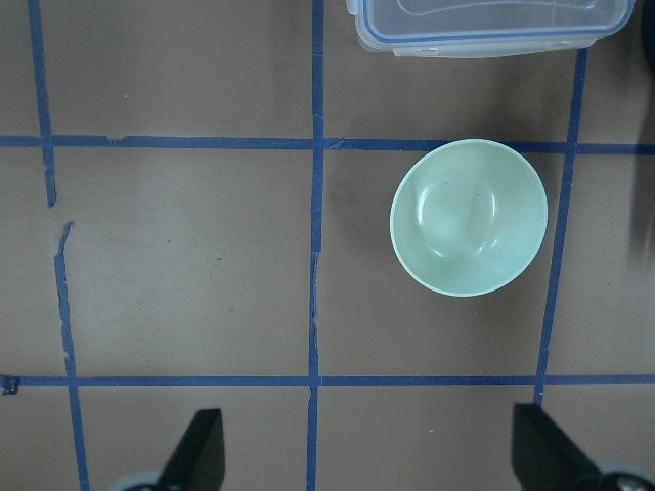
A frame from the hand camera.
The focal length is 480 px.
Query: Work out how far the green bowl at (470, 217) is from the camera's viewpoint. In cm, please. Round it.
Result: 45 cm
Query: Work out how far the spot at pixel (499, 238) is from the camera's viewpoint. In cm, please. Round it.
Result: 44 cm
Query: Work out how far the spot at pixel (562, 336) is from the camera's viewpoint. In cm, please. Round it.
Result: 49 cm
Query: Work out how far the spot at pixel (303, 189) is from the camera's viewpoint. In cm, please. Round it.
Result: 45 cm
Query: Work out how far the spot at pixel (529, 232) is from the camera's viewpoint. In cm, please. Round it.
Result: 42 cm
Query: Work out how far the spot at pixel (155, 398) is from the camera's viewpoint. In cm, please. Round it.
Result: 49 cm
